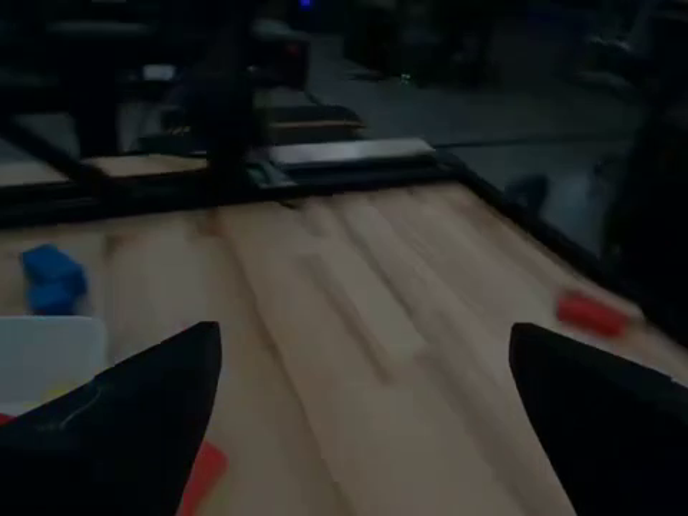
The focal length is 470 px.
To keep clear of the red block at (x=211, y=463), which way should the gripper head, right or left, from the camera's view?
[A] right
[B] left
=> [A]
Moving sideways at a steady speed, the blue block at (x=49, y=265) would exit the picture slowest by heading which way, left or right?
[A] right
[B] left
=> [A]
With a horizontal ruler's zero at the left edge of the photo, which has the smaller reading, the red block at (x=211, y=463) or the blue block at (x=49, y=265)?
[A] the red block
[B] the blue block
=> [B]
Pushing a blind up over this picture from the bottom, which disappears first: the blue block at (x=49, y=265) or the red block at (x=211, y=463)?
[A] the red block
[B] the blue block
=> [A]
